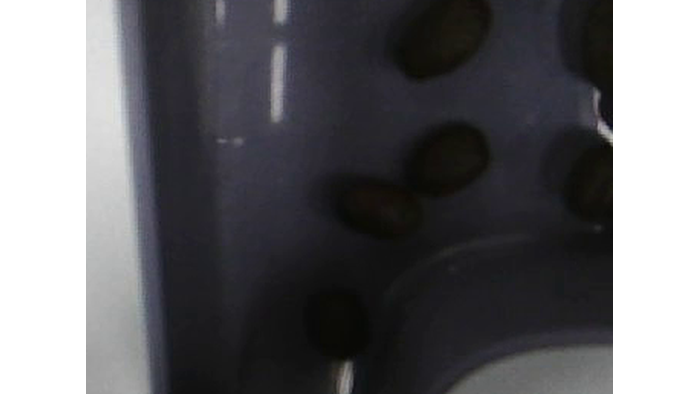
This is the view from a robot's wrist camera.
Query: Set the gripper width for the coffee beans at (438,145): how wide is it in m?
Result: approx. 0.010 meters
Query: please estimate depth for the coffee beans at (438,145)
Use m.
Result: approx. 0.116 meters
